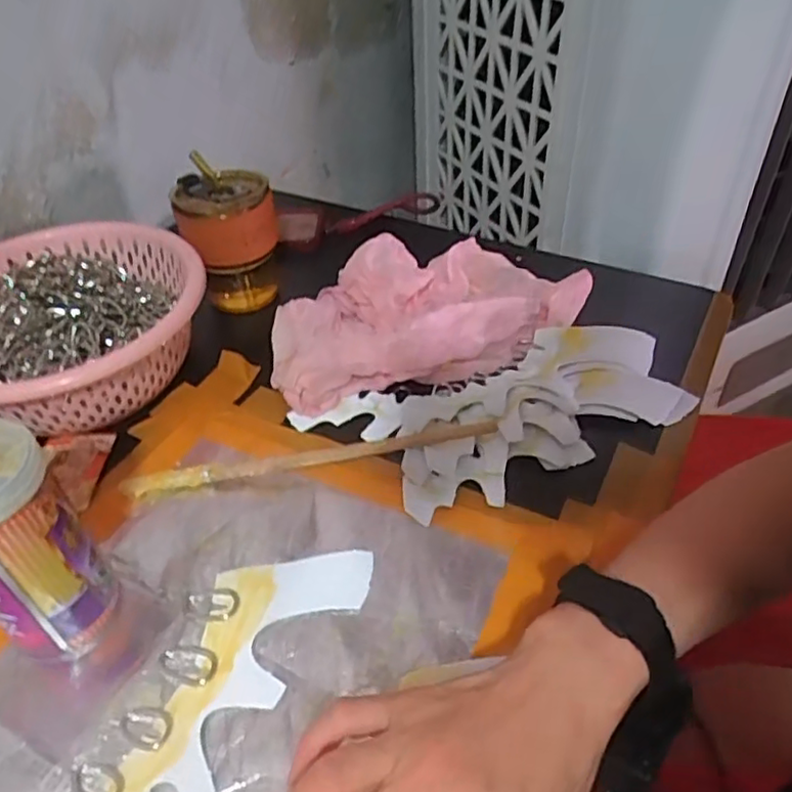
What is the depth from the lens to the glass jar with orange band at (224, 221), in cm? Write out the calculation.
Edges: (193, 149), (241, 314)
Real size parallel to the image plane ~ 15.5 cm
Apparent size = sqrt((241 - 193)**2 + (314 - 149)**2) = 172 px
Focal length ~ 660 px
Depth = focal length * real size / apparent size = 660 * 15.5 / 172 = 59.5 cm
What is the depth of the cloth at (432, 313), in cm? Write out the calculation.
Edges: (271, 350), (591, 274)
Real size parallel to the image plane ~ 27.7 cm
Apparent size = sqrt((591 - 271)**2 + (350 - 274)**2) = 329 px
Depth = focal length * real size / apparent size = 660 * 27.7 / 329 = 55.6 cm
